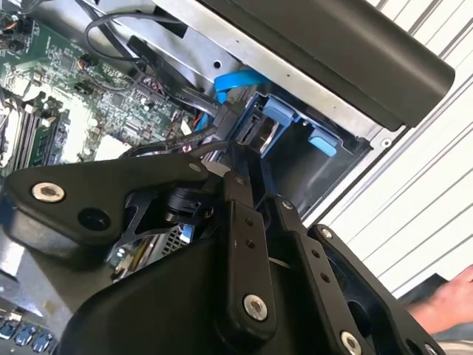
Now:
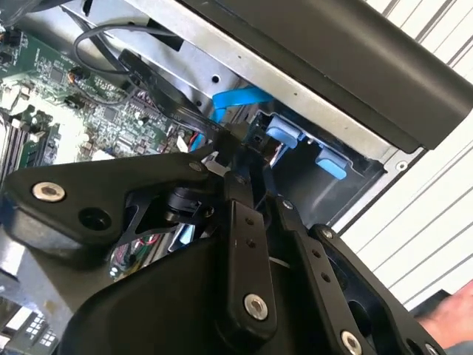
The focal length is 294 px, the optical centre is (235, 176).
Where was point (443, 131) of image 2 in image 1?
[423, 110]
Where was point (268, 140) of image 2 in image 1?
[265, 119]
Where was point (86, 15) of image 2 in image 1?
[96, 3]
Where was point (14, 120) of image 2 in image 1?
[27, 105]
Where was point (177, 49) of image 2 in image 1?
[181, 36]
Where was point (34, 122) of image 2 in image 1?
[45, 108]
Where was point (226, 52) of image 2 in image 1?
[225, 36]
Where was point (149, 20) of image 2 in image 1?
[155, 8]
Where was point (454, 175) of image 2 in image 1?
[448, 161]
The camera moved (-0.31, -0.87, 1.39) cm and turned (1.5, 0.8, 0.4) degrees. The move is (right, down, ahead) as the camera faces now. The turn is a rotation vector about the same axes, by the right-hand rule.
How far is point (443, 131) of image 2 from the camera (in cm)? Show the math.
Match in image 1: (423, 110)
Lens distortion: small
Corrected for the turn = (423, 110) rotated by (-1.5, -0.8, -0.4) degrees = (416, 117)
Disparity in x = 416 - 443 = -27 px
Pixels from centre = 416 - 235 = 181 px
Depth = (focal length · move right - pixels from centre · move ahead) / disparity = (294 · (-0.31) - 181 · 1.39) / (-27) = (-91.14 - 251.59) / (-27) = -342.73 / (-27) = 12.7 cm
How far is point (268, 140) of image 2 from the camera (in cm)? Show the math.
Match in image 1: (265, 119)
Lens distortion: small
Corrected for the turn = (265, 119) rotated by (-1.5, -0.8, -0.4) degrees = (260, 127)
Disparity in y = 127 - 140 = -13 px
Pixels from centre = 127 - 176 = -49 px
Depth = (focal length · move down - pixels from centre · move ahead) / disparity = (294 · (-0.87) - (-49) · 1.39) / (-13) = (-255.78 - (-68.11)) / (-13) = -187.67 / (-13) = 14.4 cm
